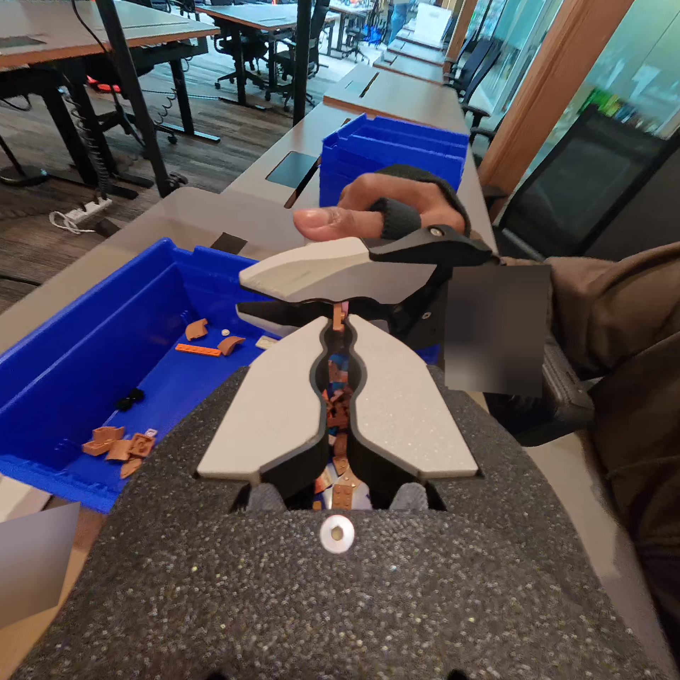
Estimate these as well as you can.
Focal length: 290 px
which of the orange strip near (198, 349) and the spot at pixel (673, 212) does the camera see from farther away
the spot at pixel (673, 212)

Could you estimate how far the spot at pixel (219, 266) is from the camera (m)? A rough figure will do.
approx. 0.28m

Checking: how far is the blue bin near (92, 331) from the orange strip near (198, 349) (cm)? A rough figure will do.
approx. 10cm

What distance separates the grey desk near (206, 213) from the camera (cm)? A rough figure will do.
approx. 54cm

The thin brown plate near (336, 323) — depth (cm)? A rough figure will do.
approx. 13cm

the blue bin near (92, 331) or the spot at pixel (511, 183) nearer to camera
the blue bin near (92, 331)

